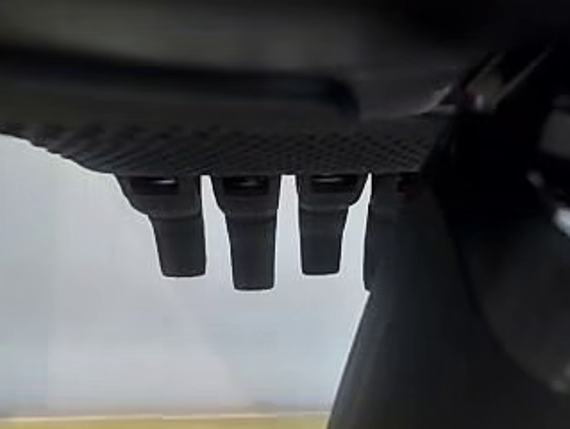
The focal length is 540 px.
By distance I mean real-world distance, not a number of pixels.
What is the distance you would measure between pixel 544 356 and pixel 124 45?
5.2 centimetres

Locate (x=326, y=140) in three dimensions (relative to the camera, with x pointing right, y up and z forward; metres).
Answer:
(0.006, 0.010, 0.075)

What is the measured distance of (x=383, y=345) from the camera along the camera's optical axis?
69 mm

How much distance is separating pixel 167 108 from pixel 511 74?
0.121ft

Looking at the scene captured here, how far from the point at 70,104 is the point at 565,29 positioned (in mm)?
50

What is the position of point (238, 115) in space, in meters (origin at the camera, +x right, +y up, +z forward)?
(-0.005, 0.011, 0.061)

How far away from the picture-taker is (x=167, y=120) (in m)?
0.063

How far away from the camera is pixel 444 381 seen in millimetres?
62

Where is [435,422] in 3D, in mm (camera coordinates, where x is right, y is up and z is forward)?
(18, -25, 63)

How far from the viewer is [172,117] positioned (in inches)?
2.44

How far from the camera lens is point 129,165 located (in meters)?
0.085

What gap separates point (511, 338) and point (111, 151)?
5.8 centimetres

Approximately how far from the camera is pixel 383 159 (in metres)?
0.081

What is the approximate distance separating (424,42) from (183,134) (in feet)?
0.116

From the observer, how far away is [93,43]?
5.2cm

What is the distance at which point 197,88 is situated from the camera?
0.057 metres

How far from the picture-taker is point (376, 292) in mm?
74
